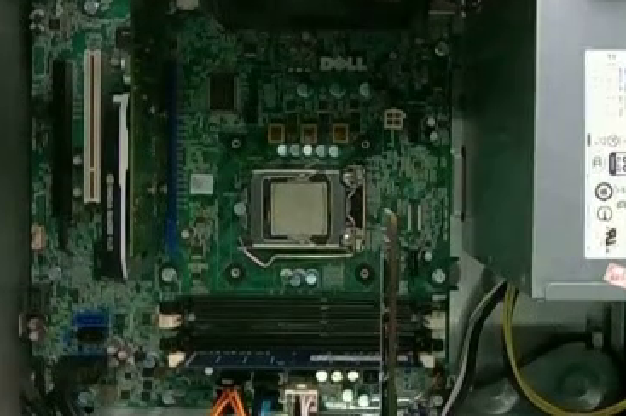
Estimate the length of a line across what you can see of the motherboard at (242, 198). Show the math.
True size: about 24.2 cm
Endpoints: (33, 195), (451, 202)
Size in the image = sqrt((451 - 33)^2 + (202 - 195)^2) = 418 px
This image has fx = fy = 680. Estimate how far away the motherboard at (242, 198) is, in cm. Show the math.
Distance = focal length * true size / size in the image = 680 * 24.2 / 418 = 39.4 cm
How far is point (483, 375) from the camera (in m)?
0.403
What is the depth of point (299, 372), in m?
0.387
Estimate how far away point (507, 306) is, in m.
0.372
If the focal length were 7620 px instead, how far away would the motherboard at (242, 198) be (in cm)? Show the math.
Distance = focal length * true size / size in the image = 7620 * 24.2 / 418 = 441.2 cm
